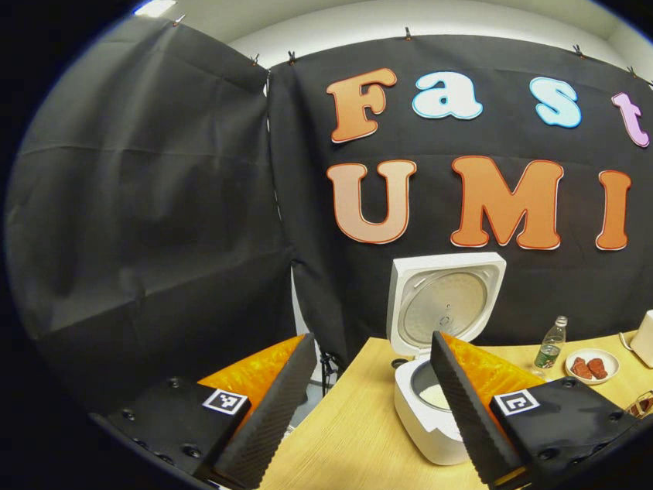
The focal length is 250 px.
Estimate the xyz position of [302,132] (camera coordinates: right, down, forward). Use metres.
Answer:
(-0.118, -0.521, 0.925)

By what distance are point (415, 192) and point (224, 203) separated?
24.39 inches

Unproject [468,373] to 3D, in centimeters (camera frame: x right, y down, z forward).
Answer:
(6.2, 7.0, 8.6)

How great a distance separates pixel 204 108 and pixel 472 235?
1008 millimetres

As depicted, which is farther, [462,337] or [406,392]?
[462,337]

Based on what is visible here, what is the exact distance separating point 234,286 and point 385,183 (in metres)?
0.62

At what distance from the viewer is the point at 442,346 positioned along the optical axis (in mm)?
117

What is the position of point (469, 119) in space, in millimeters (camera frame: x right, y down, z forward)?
(427, -448, 580)

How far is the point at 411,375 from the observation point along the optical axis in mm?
397

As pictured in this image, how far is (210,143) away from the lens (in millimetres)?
702

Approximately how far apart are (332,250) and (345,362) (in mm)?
652

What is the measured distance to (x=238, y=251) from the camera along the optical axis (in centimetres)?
79.6

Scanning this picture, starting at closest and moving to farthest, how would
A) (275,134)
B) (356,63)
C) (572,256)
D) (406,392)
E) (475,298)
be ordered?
(406,392) < (475,298) < (572,256) < (356,63) < (275,134)

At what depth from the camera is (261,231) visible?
90.3 cm

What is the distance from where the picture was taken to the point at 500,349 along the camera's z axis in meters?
0.59

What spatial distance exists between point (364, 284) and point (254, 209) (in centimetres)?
52.0

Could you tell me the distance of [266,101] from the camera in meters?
0.95

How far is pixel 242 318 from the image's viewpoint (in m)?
0.78

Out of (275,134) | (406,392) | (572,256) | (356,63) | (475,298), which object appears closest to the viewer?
(406,392)

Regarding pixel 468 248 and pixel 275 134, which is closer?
pixel 468 248

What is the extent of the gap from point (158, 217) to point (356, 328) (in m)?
0.91

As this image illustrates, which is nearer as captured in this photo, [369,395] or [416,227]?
[369,395]

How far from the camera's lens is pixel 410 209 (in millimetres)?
738
